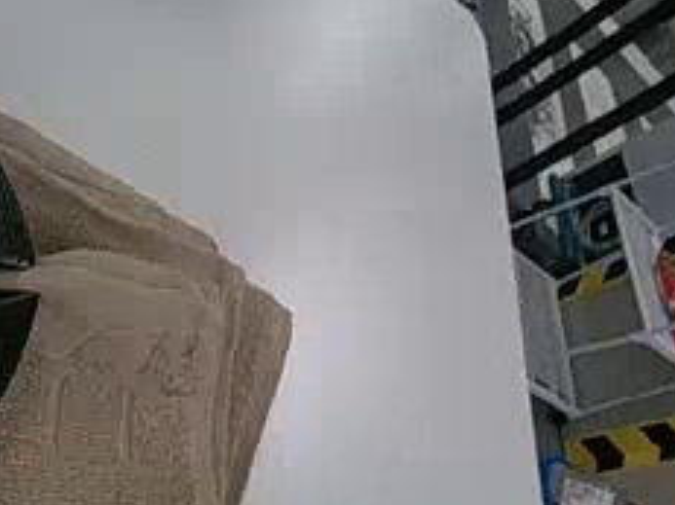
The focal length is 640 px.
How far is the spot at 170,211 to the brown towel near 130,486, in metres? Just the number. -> 0.150
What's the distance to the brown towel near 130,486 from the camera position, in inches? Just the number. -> 9.2
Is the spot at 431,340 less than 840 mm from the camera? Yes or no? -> Yes
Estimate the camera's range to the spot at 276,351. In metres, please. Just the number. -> 0.319
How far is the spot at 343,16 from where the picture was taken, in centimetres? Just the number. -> 57.4
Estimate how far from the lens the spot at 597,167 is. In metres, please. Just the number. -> 2.744
